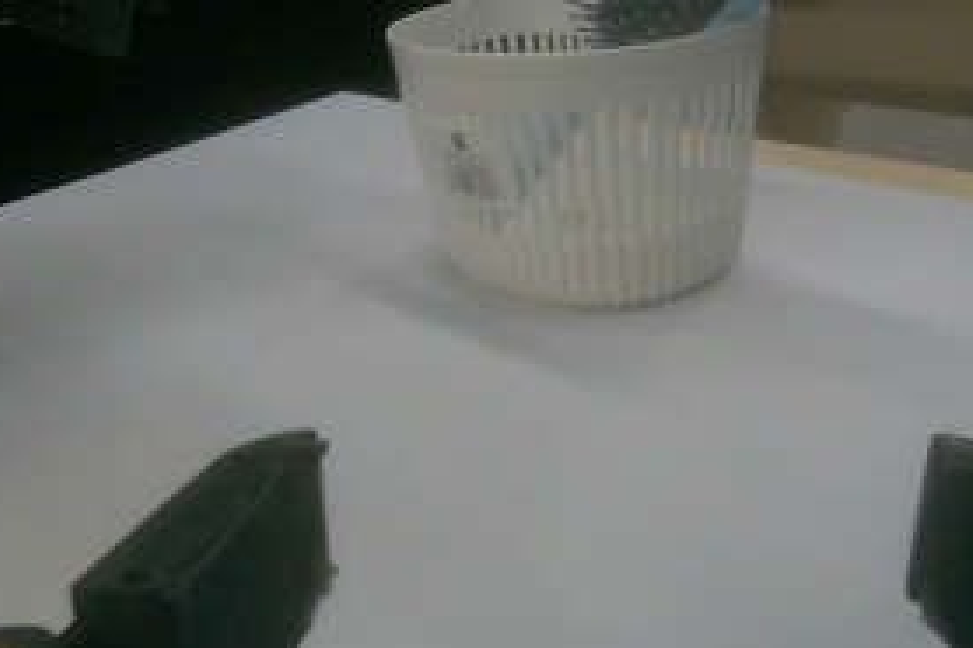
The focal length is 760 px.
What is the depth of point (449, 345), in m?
0.304
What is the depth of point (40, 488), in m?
0.255
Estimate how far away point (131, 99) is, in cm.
61.0
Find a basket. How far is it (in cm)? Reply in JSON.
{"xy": [589, 159], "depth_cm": 28.6}
